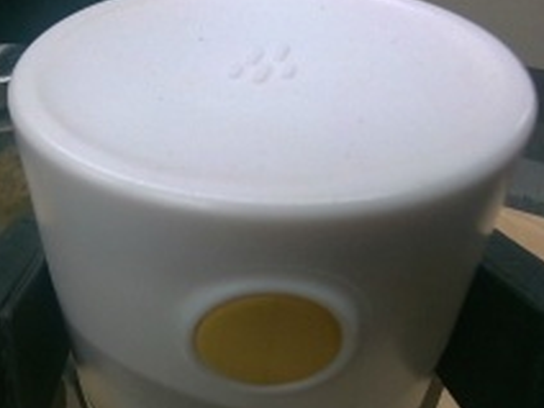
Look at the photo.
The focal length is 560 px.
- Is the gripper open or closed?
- The gripper is open, with its dark jaws apart on either side of the object.
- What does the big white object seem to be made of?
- Smooth, hard plastic
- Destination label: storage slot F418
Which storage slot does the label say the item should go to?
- The label says it should go to storage slot F418.
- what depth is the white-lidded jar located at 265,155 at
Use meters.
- approximately 0.05 m
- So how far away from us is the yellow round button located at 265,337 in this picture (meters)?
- approximately 0.06 m
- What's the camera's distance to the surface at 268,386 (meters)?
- approximately 0.06 m
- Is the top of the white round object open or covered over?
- Its top is covered over.
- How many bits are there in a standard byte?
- Eight bits
